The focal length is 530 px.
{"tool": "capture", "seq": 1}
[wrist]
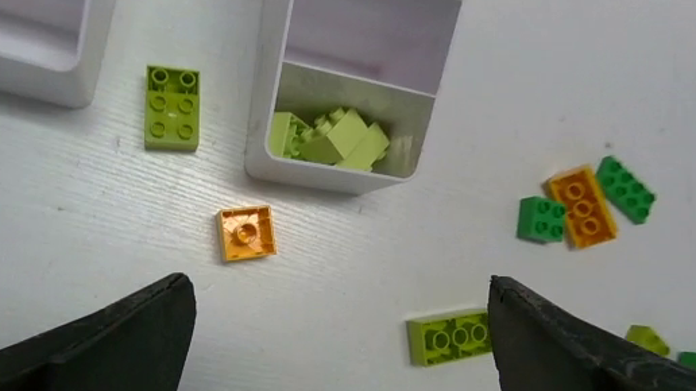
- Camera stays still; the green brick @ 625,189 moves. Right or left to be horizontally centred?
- Left
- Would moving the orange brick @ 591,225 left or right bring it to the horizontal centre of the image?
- Left
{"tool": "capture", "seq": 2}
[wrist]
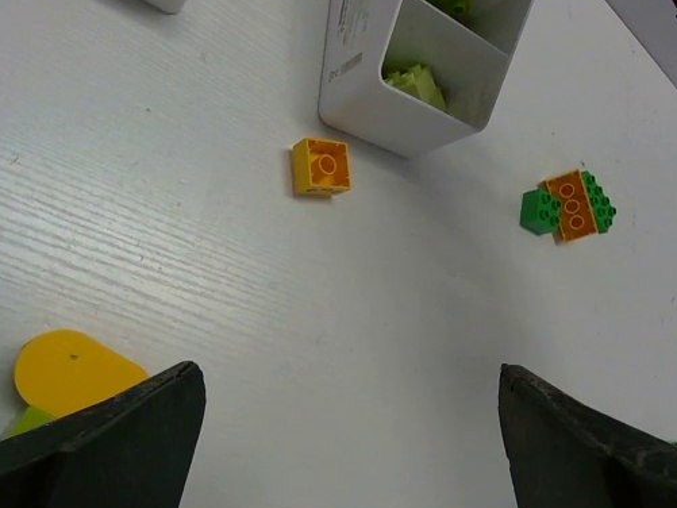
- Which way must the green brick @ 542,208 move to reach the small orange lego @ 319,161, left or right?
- Left
